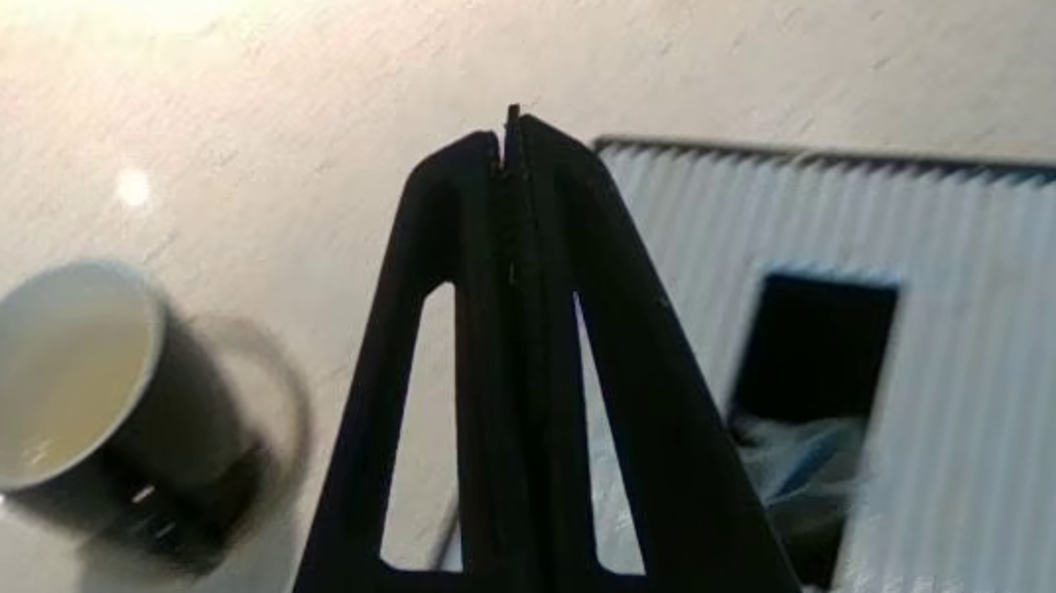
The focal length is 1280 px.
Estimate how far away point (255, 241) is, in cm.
56.8
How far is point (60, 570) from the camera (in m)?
0.509
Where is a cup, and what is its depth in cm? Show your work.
Position in the image: (75, 353)
Edge pixels: (51, 522), (169, 306)
Size in the image = √((169 − 51)² + (522 − 306)²) = 246 px
Real size ≈ 8.2 cm
Distance = focal length × real size / size in the image = 1280 × 8.2 / 246 = 42.7 cm
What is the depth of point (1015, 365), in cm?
24.5
